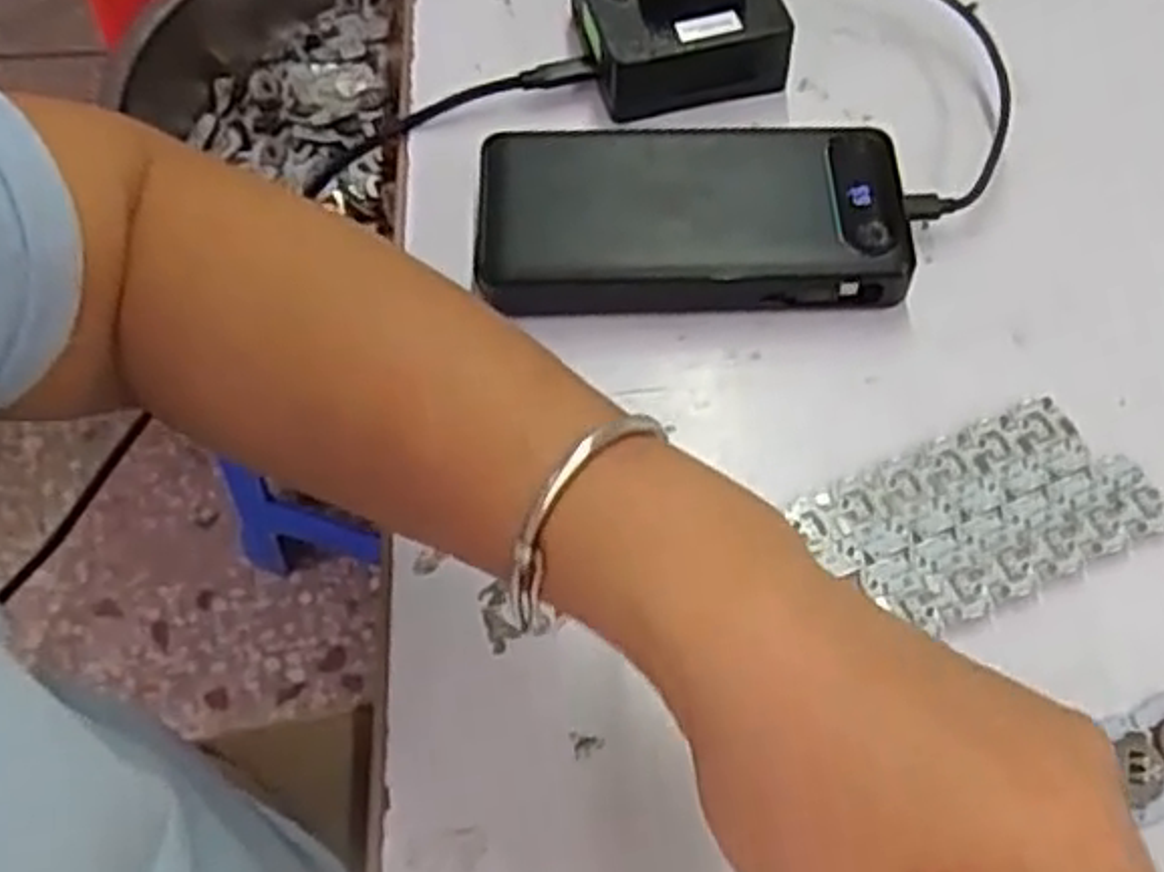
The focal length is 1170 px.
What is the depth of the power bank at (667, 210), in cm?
43.5
